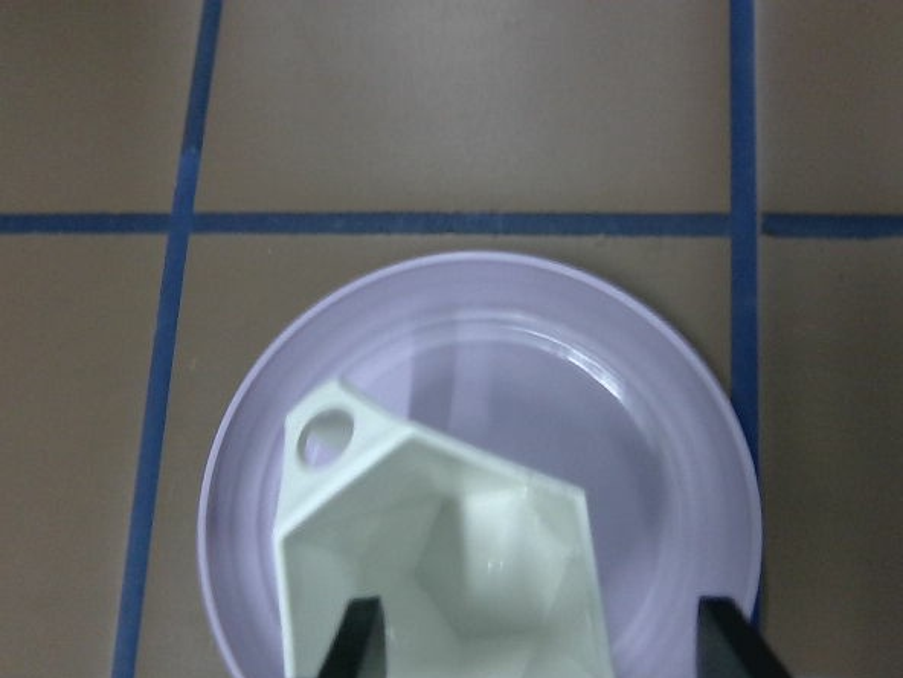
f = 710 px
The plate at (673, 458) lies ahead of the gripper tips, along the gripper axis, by 3.8 in.
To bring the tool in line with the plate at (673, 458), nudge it right.
